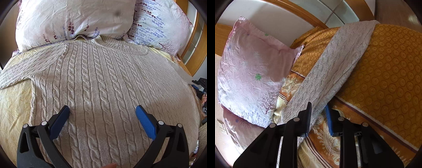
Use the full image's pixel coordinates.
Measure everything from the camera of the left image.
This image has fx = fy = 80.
When you look at this photo, can you tell me which of the two, the spot at 142,39 or the spot at 48,52, is positioned farther away from the camera that took it?
The spot at 142,39.
Measure how far the spot at 118,115 and the spot at 52,26 are from each other. (in millimetres)
300 mm.
Report the depth value at the spot at 67,135. (in millimetres)
83 mm.
What's the camera depth reading for the spot at 118,115 (millimetres)?
112 mm.
How far into the scene is the spot at 52,26, counting from the camera (millimetres)?
162 mm.
The spot at 136,69 nearer to the lens than the spot at 58,71?
No.
How long would a straight line from the spot at 48,52 to the spot at 58,71 be (millimetres)?
109 mm.
